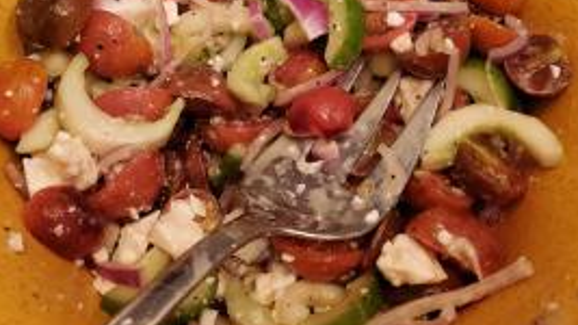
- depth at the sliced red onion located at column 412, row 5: 52.1 cm
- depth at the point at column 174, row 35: 51.7 cm
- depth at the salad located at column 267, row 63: 50.5 cm
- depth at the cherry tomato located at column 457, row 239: 46.2 cm
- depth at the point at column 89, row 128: 48.3 cm
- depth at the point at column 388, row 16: 51.7 cm
